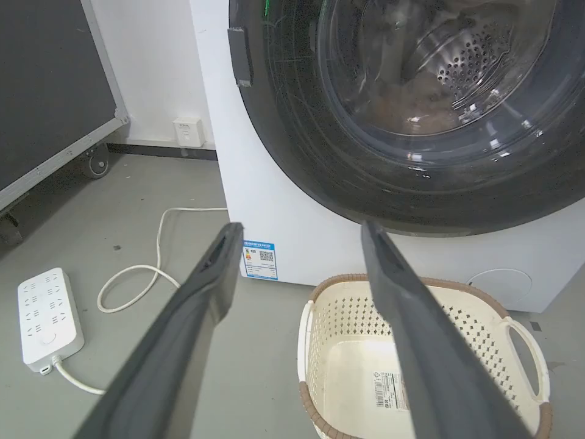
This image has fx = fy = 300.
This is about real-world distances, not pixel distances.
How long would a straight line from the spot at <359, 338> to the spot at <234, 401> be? Somewhere around 24.3 centimetres.
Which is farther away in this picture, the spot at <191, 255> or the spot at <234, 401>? Looks like the spot at <191, 255>.
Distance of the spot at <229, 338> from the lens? Approximately 58.7 centimetres.
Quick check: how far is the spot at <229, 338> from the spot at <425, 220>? approx 42.2 centimetres
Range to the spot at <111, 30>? Close to 93.3 centimetres.
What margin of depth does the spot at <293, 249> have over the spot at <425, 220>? By about 15.3 centimetres.
